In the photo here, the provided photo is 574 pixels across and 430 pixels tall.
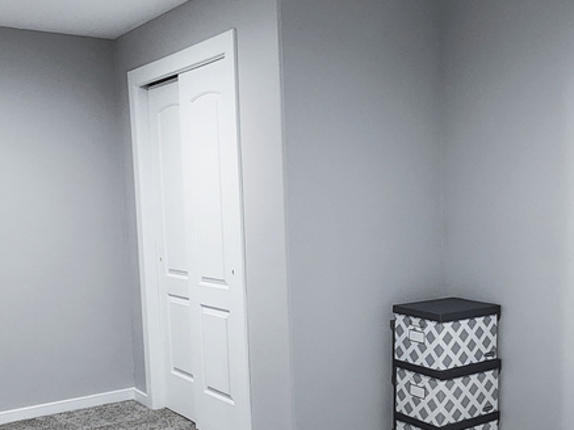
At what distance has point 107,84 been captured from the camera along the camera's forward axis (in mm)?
4901

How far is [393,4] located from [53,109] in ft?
7.46

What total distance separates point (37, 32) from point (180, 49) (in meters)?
1.11

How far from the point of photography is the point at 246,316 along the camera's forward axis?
11.7 ft

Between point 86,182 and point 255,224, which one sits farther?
point 86,182

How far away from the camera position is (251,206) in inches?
138

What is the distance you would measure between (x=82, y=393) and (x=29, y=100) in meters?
1.87

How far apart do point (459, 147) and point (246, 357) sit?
150 cm

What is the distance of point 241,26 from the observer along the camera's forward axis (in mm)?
3518

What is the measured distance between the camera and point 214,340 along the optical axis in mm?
3957

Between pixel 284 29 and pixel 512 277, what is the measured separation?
5.04ft

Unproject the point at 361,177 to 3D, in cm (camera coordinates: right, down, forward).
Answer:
(36, -17, 347)

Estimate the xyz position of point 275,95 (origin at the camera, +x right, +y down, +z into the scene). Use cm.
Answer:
(-4, -52, 327)

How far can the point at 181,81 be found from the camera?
4070 mm

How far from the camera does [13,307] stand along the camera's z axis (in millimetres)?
4554

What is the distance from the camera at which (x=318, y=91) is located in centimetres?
334

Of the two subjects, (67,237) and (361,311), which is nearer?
(361,311)

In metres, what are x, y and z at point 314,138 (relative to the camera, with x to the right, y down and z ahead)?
(0.13, -0.34, 3.32)

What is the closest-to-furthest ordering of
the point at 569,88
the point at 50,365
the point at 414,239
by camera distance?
the point at 569,88
the point at 414,239
the point at 50,365

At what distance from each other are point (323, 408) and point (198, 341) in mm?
1073

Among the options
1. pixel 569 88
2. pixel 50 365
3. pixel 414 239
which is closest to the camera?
pixel 569 88

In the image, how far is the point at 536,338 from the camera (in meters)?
3.24

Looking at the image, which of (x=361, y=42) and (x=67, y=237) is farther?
(x=67, y=237)
